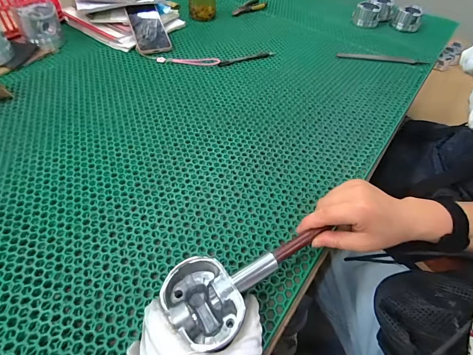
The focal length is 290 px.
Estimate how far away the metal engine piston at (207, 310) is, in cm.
30.1
